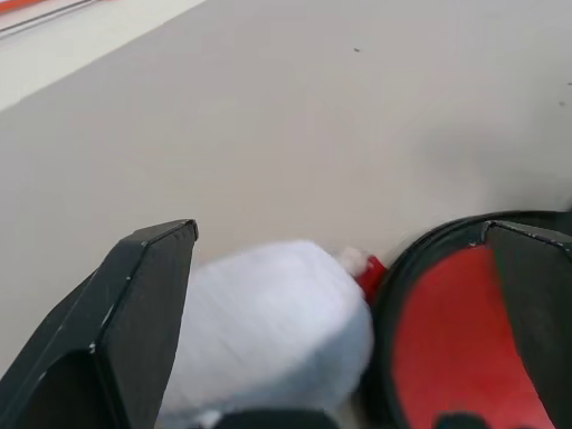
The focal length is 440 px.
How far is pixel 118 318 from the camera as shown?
64 millimetres

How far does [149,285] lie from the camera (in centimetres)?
7.4

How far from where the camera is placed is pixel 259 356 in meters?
0.148

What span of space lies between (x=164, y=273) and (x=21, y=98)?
40.1 centimetres

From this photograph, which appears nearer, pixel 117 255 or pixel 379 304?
pixel 117 255

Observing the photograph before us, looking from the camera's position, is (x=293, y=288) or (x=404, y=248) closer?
(x=293, y=288)

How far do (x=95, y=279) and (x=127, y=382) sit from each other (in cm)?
1.6

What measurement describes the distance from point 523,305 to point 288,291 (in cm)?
9.0

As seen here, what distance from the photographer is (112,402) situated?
0.211 ft

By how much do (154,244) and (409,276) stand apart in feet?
0.520

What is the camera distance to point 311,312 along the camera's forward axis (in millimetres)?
158

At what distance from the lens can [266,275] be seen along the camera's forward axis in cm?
16.6

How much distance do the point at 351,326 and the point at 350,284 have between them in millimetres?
19

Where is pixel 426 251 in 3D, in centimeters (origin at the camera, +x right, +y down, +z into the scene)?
(7.1, 1.9, 22.1)

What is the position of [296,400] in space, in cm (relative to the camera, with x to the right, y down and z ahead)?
(0.4, 6.3, 15.0)

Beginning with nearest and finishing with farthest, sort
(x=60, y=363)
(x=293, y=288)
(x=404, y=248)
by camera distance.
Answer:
1. (x=60, y=363)
2. (x=293, y=288)
3. (x=404, y=248)

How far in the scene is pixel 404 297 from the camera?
205mm

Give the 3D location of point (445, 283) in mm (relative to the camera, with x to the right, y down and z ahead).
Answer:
(77, 33, 211)

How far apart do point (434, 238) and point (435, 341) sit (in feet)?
0.188

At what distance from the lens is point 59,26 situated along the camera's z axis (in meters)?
0.503

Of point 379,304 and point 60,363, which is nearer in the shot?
point 60,363

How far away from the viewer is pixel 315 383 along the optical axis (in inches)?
6.05

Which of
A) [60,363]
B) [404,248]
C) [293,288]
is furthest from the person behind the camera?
[404,248]
